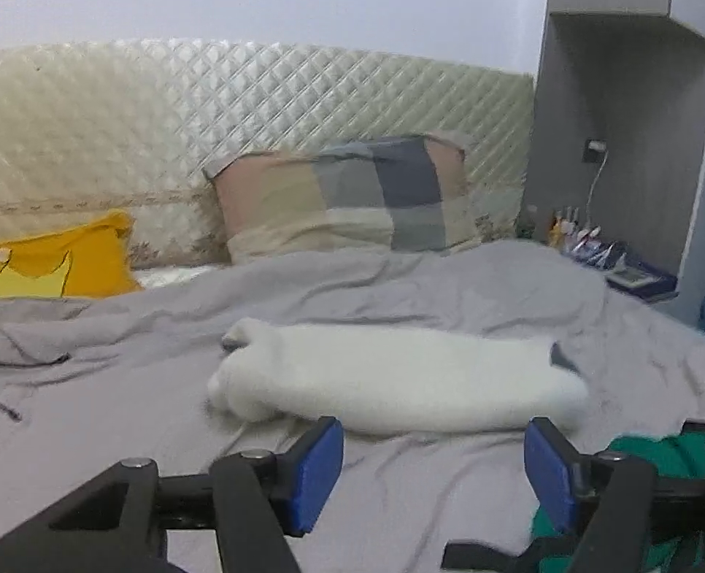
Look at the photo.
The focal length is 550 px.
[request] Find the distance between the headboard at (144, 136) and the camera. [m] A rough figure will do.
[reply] 1.2
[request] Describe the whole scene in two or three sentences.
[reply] A bed covered with a rumpled grey sheet stands against a cream headboard with a diamond pattern, with a checked pillow and a yellow one near the headboard. A long, soft white item lies across the middle of the bed, and two dark gripper fingers with blue pads reach in from the bottom. To the right, a grey nook holds a cluttered bedside surface, and something green lies at the lower right.
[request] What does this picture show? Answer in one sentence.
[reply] It shows a gripper in front of a bed with a long, soft white item lying on its grey sheet.
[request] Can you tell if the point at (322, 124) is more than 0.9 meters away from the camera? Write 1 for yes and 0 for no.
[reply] 1
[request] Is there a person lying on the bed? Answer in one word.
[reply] No
